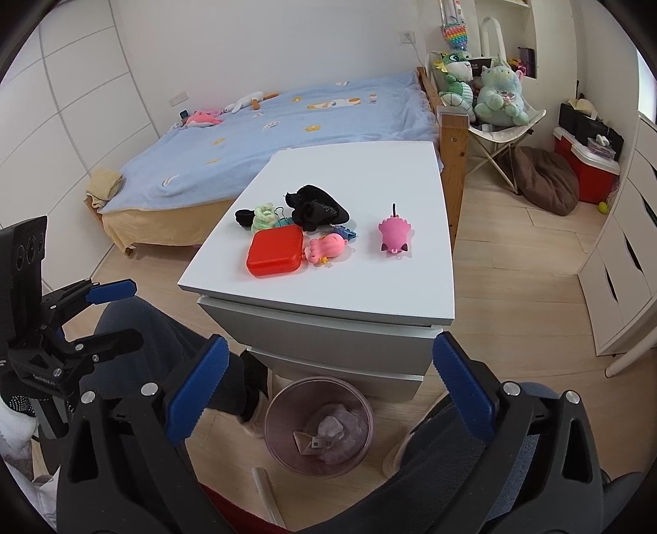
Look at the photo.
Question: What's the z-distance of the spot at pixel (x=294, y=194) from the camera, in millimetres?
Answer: It's 328 millimetres away.

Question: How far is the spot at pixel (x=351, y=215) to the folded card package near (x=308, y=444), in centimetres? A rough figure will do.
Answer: Somewhere around 52 centimetres.

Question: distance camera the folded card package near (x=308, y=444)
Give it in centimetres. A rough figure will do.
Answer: About 49 centimetres from the camera.

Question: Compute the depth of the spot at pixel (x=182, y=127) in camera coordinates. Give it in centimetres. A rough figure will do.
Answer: Approximately 151 centimetres.

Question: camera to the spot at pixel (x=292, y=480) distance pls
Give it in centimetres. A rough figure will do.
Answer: It's roughly 47 centimetres from the lens.

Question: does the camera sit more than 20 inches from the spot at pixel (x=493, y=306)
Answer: Yes

